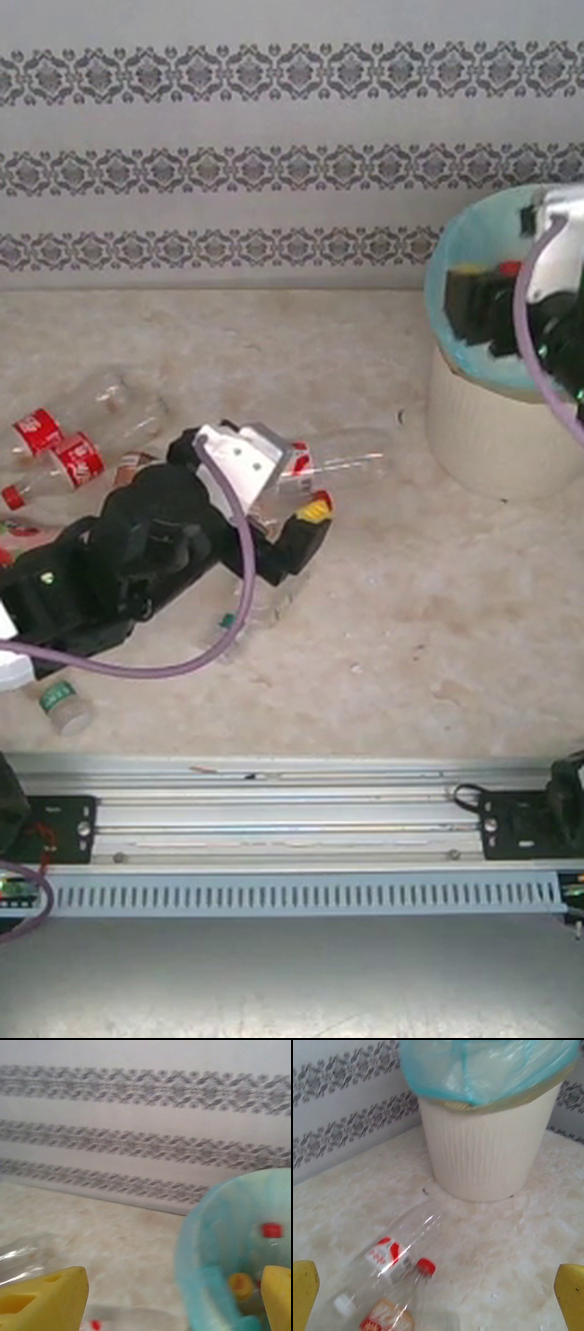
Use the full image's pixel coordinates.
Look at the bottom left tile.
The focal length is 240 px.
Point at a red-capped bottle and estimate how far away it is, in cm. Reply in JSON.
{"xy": [271, 1230], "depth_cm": 36.0}
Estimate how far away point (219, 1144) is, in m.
0.507
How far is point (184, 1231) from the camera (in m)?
0.257
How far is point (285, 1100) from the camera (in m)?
0.417
